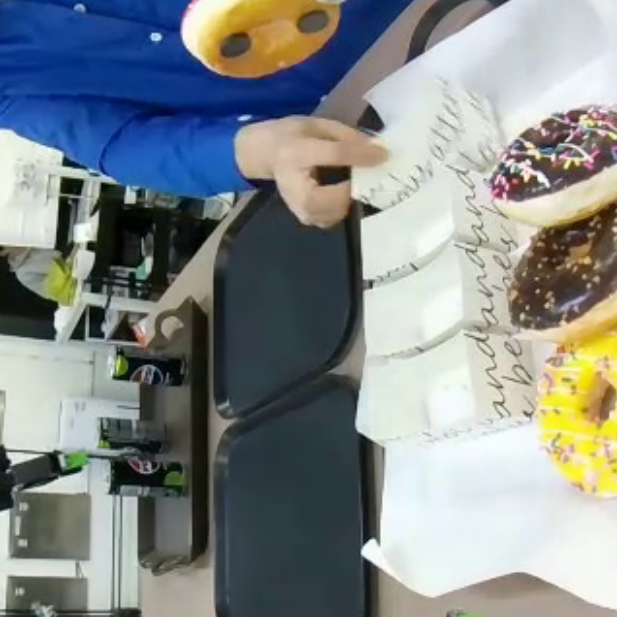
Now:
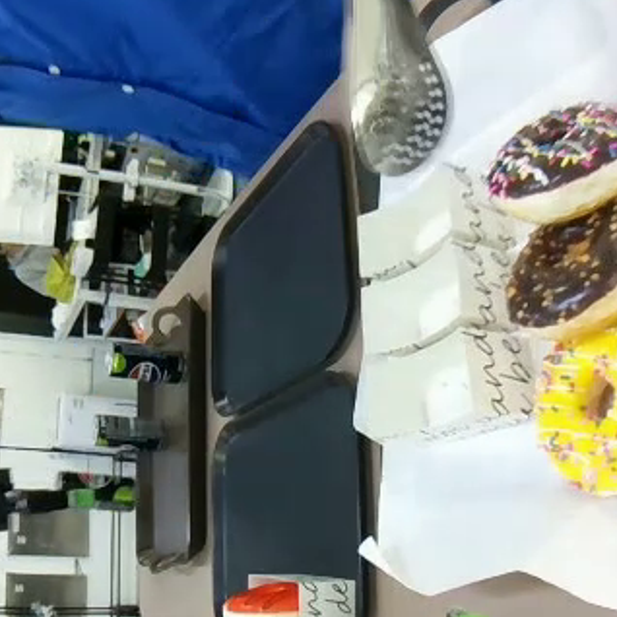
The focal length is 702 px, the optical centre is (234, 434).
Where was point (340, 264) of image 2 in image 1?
[342, 268]
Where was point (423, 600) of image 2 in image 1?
[425, 601]
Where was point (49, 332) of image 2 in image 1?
[51, 335]
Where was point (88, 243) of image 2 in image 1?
[89, 246]
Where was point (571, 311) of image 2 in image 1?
[573, 313]
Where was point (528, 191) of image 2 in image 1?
[531, 193]
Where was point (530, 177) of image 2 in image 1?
[533, 180]
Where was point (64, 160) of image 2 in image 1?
[66, 163]
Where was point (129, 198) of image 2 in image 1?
[130, 201]
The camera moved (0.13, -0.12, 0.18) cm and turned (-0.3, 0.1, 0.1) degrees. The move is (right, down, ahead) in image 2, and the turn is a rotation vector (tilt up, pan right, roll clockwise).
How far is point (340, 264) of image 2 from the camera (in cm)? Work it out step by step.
In image 1: (342, 268)
Lens distortion: small
Corrected for the turn = (342, 268) rotated by (0.3, -0.1, -0.1) degrees = (341, 264)
Shift in x = 341 − 340 = 1 px, too small to triangulate
Depth by eye ≈ 64.8 cm
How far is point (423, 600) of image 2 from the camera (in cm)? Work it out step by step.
In image 1: (425, 601)
Lens distortion: too large to triangulate
Depth by eye ≈ 50.4 cm
